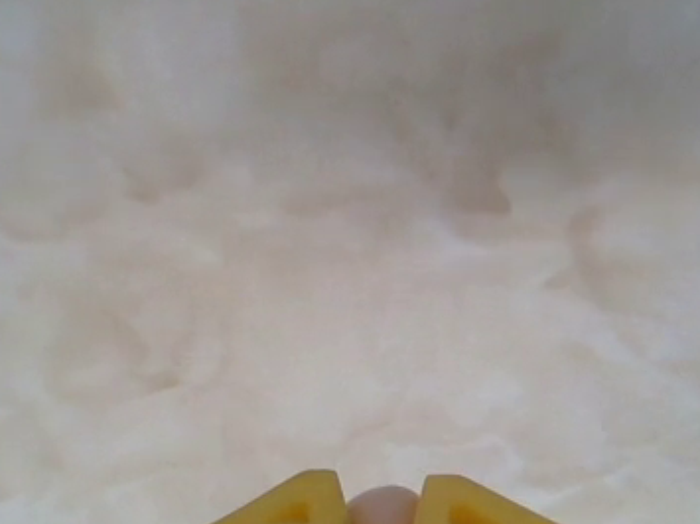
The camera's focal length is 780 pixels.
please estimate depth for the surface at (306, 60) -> It's 16.9 centimetres away.
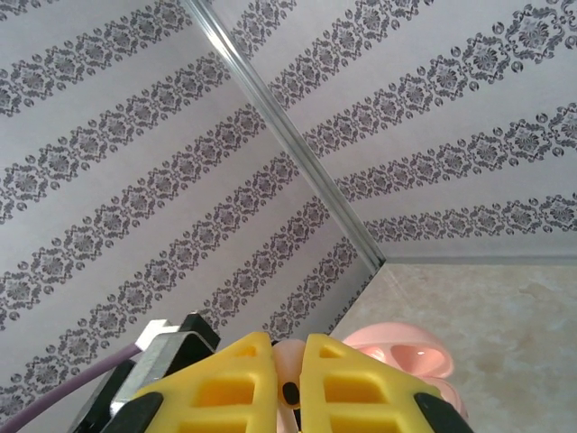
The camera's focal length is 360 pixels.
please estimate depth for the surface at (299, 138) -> It's 84.8 centimetres away.
